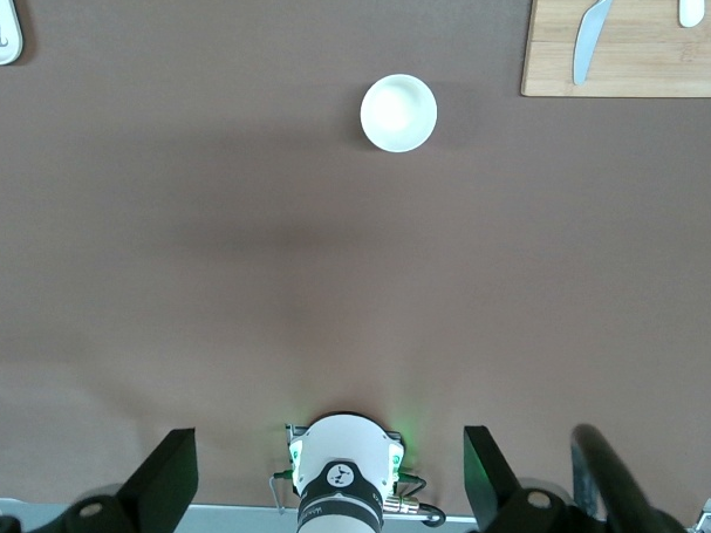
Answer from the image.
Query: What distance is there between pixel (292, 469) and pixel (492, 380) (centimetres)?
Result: 37.7
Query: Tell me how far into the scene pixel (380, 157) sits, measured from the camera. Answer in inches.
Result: 21.8
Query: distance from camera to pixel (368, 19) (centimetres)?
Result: 49.3
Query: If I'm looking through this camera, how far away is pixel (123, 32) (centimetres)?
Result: 51.1
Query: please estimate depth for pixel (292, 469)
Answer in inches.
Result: 30.7
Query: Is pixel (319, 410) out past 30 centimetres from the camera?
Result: Yep.
